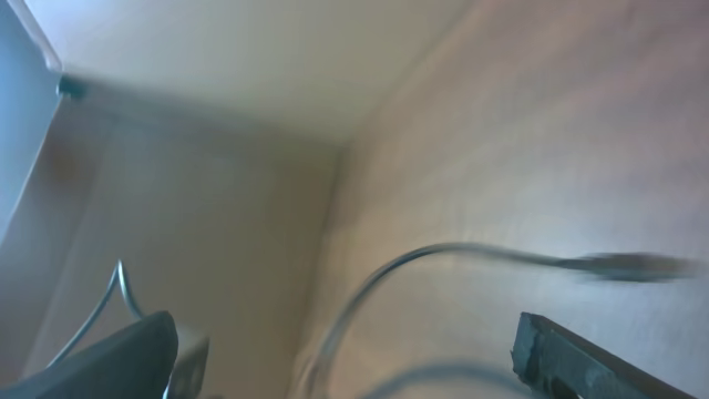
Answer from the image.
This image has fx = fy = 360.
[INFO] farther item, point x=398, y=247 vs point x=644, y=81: point x=398, y=247
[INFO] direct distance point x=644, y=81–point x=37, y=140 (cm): 118
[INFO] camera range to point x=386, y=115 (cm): 76
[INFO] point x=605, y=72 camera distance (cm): 28
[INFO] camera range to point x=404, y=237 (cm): 53
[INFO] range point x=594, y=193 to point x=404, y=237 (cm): 30
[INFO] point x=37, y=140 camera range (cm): 88
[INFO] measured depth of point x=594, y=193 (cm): 26
